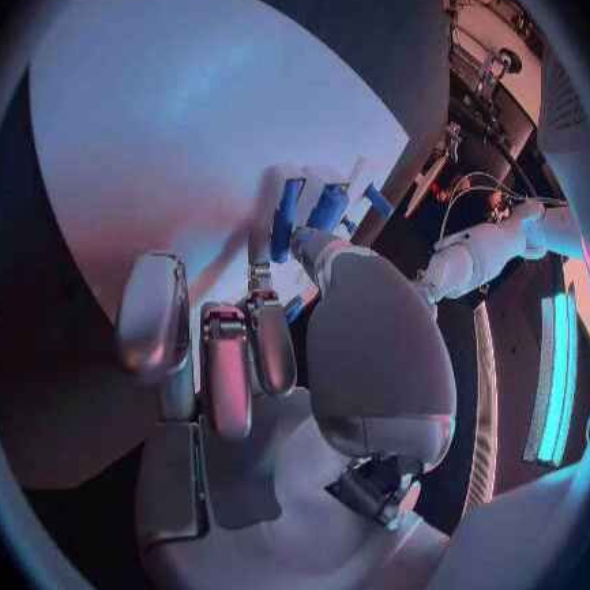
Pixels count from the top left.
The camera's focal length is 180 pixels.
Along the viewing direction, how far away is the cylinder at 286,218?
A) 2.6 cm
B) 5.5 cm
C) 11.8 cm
C) 11.8 cm
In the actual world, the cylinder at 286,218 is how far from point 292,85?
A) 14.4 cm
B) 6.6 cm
B) 6.6 cm
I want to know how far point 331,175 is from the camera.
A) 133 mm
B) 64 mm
A) 133 mm
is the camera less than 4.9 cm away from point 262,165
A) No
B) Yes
A) No
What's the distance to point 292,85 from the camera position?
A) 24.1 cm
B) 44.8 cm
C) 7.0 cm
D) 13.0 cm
C) 7.0 cm
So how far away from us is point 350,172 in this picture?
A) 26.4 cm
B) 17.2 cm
B) 17.2 cm
